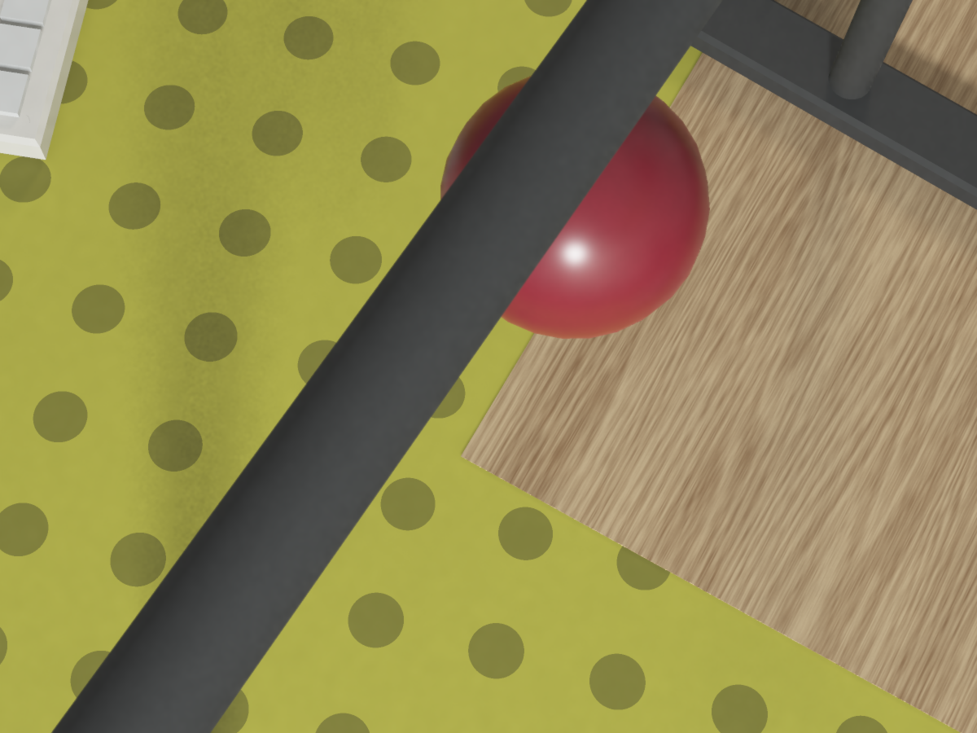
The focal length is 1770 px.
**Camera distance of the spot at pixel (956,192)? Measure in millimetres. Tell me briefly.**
The camera is 649 millimeters from the spot at pixel (956,192).

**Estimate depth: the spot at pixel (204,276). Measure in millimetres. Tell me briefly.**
About 635 millimeters from the camera.

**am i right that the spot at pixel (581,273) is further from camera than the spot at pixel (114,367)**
No.

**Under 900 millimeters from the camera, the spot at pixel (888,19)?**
Yes.

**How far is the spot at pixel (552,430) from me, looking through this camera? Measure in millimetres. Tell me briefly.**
The camera is 619 millimeters from the spot at pixel (552,430).

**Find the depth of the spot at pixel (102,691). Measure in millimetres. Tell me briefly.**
Maybe 212 millimeters.

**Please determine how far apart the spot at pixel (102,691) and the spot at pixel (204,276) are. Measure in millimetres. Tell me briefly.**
About 433 millimeters, straight-line.

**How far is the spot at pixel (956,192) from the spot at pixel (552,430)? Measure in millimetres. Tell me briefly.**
roughly 175 millimeters

